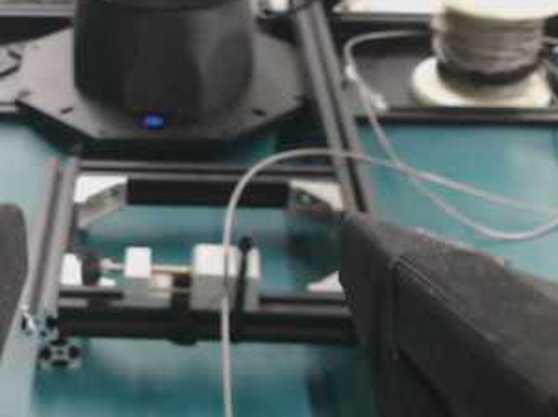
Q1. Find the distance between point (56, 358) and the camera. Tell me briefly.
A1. Estimated at 57.6 centimetres.

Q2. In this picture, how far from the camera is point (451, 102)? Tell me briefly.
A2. Depth: 85.9 centimetres.

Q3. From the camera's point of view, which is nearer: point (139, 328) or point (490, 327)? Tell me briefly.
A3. Point (490, 327), it seems.

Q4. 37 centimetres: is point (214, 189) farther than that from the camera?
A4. yes

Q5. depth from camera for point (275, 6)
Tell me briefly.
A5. It's roughly 99.1 centimetres from the lens.

